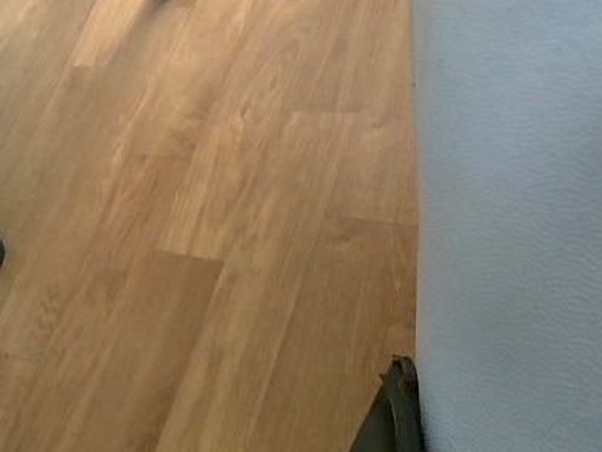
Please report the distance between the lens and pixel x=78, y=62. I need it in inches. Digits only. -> 38.5
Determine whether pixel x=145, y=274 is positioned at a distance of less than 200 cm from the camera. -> Yes.
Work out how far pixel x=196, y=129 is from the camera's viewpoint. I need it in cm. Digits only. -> 80.1
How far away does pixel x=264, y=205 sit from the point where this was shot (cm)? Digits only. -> 70.1
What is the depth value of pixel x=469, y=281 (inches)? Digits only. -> 2.8
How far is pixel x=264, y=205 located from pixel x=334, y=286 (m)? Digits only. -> 0.139
